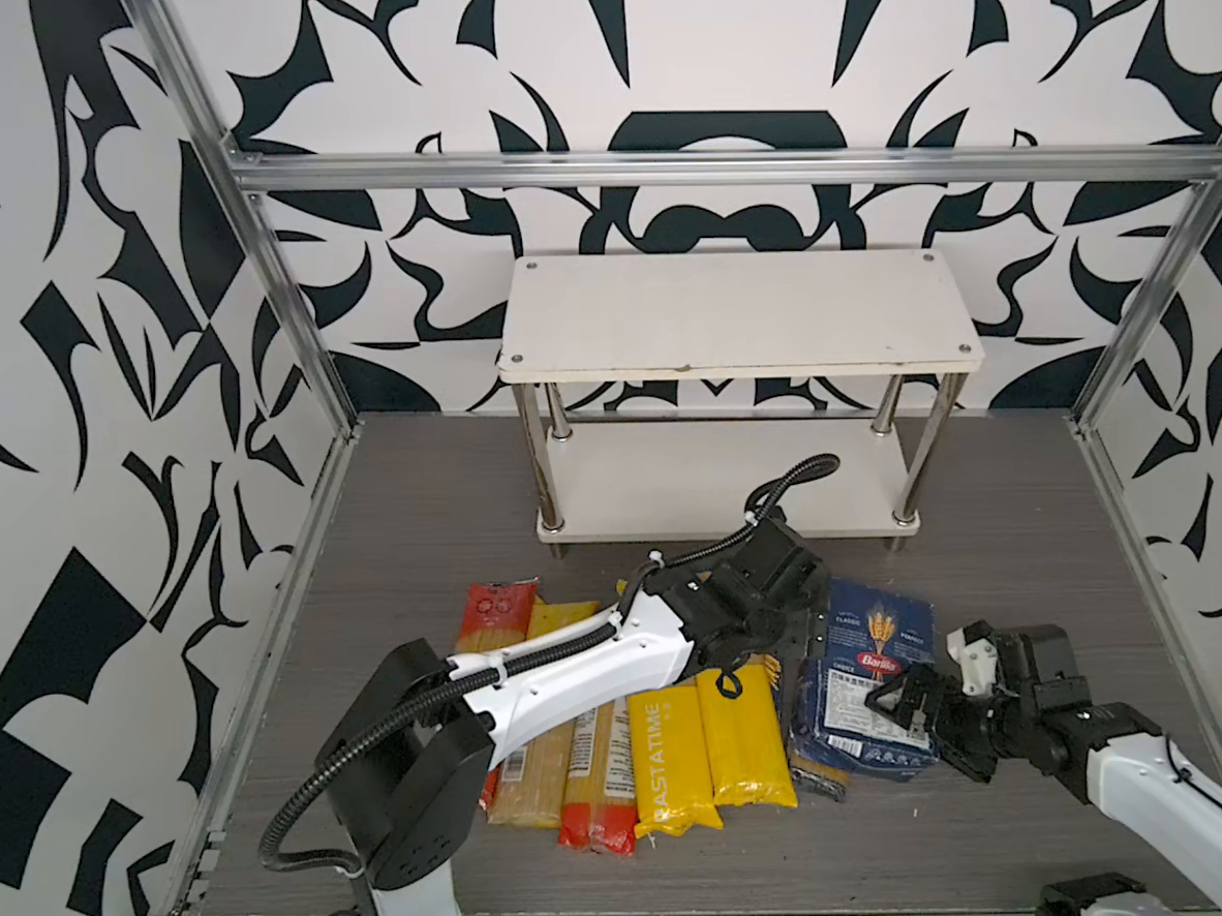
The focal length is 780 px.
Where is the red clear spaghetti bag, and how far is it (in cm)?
(599, 814), 81.4 cm
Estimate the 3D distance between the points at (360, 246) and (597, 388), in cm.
38.9
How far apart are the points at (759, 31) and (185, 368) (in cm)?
74.2
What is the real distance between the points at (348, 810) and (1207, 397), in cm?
106.5
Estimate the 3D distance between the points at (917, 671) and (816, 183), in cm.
61.0
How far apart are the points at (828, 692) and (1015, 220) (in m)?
0.659
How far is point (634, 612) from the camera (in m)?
0.577
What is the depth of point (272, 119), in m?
0.918
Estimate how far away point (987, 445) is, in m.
1.256
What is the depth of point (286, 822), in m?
0.400
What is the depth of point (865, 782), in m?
0.860
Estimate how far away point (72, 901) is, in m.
0.718
